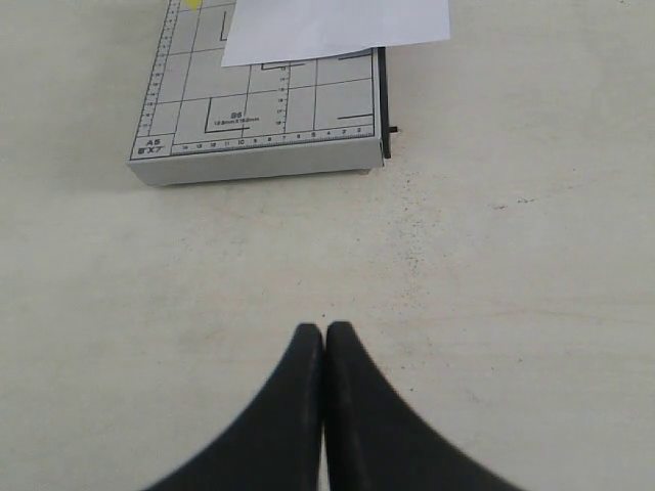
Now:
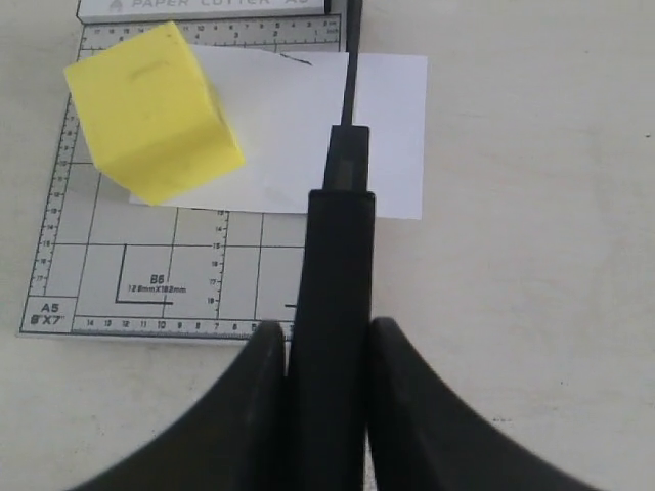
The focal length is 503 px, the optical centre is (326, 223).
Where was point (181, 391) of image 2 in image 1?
[254, 213]
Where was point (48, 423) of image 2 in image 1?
[145, 248]
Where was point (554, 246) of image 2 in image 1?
[551, 81]
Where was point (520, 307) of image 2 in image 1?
[528, 124]
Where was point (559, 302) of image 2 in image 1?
[559, 117]
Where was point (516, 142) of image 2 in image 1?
[512, 22]
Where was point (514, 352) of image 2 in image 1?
[526, 154]
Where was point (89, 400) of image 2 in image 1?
[178, 228]
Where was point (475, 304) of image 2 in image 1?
[491, 127]
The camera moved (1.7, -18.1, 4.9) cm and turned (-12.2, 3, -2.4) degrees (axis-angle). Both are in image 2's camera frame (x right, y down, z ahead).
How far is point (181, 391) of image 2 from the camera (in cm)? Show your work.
In image 1: (254, 213)
Lens distortion: small
With the camera's turn undone = (254, 213) rotated by (12.2, -3, 2.4) degrees = (227, 99)
Disparity in y = 99 - 391 = -292 px
Pixels from centre = 99 - 223 = -124 px
Depth = (focal length × move down - pixels from centre × move ahead) / disparity = (503 × (-18.1) - (-124) × 4.9) / (-292) = (-9104.3 - (-607.6)) / (-292) = -8496.7 / (-292) = 29.1 cm
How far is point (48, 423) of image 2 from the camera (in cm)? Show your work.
In image 1: (145, 248)
Lens distortion: small
With the camera's turn undone = (145, 248) rotated by (12.2, -3, 2.4) degrees = (113, 131)
Disparity in y = 131 - 423 = -292 px
Pixels from centre = 131 - 223 = -92 px
Depth = (focal length × move down - pixels from centre × move ahead) / disparity = (503 × (-18.1) - (-92) × 4.9) / (-292) = (-9104.3 - (-450.8)) / (-292) = -8653.5 / (-292) = 29.6 cm
